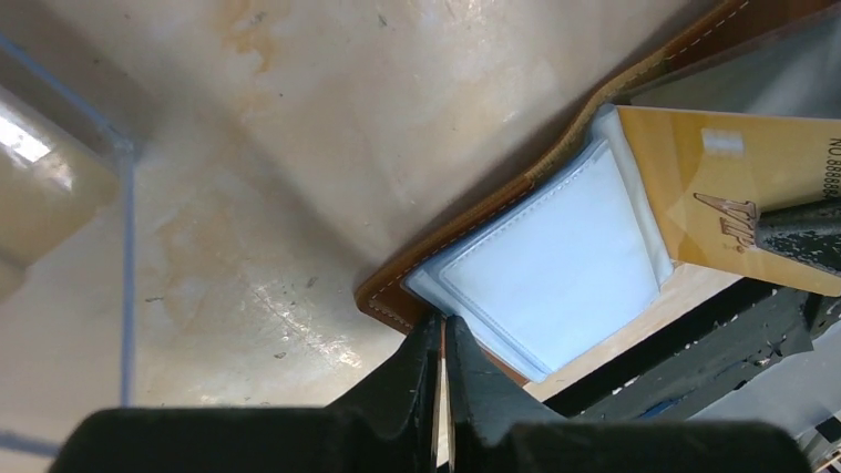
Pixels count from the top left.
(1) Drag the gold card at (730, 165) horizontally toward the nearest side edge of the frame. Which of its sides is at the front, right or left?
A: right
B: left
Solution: A
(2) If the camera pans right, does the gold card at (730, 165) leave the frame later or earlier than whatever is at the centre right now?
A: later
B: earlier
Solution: A
